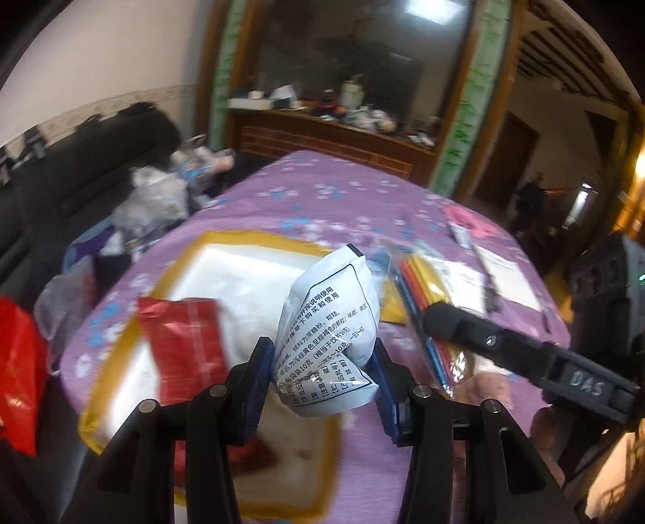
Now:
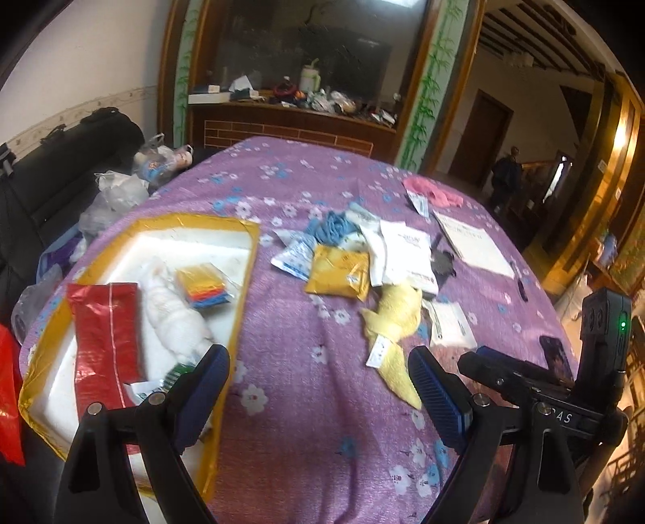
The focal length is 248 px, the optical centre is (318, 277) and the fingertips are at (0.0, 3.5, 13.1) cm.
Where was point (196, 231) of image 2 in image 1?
[269, 251]
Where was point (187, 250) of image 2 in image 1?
[260, 268]
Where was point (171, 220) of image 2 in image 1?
[243, 237]
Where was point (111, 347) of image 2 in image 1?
[197, 373]
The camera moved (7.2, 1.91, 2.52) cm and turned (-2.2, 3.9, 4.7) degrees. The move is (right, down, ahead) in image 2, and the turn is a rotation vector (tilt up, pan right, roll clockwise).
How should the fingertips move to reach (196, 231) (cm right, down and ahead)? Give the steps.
In image 1: (269, 251)
Lens distortion: too large to triangulate
Estimated depth ≈ 29.3 cm
Right of the camera ≈ -16.1 cm
Down from the camera ≈ -6.0 cm
Offset = (right, down, depth) - fingertips = (-16.1, -6.0, 29.3) - (0.0, 3.5, 13.1) = (-16.1, -9.5, 16.2) cm
Between the fingers? no
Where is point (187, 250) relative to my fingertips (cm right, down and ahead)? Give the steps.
In image 1: (260, 268)
Lens distortion: too large to triangulate
Estimated depth ≈ 29.2 cm
Right of the camera ≈ -17.2 cm
Down from the camera ≈ -3.7 cm
Offset = (right, down, depth) - fingertips = (-17.2, -3.7, 29.2) - (0.0, 3.5, 13.1) = (-17.2, -7.2, 16.1) cm
Between the fingers? no
